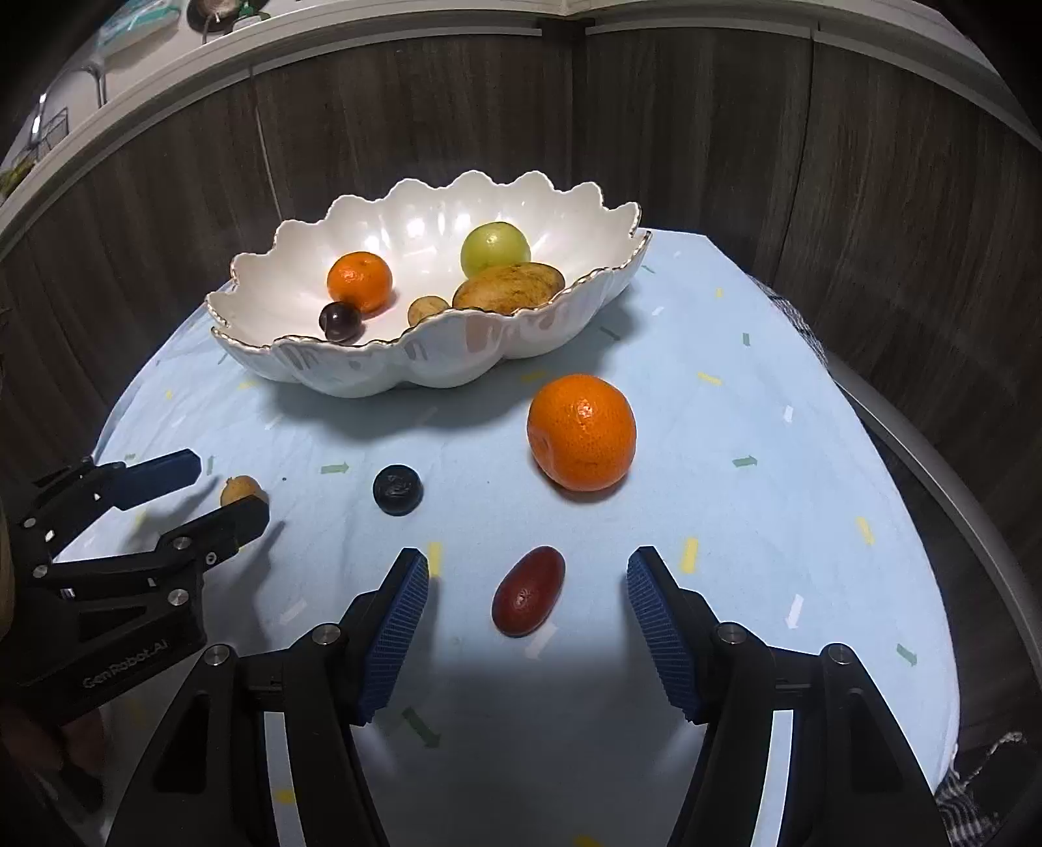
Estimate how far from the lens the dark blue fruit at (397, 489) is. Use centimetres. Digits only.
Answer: 15.7
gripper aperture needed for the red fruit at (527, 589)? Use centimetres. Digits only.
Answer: 1.9
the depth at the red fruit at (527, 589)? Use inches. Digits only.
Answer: 4.8
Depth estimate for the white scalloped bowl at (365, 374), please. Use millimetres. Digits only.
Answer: 154
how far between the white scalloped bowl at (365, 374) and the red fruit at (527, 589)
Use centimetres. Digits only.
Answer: 10.5
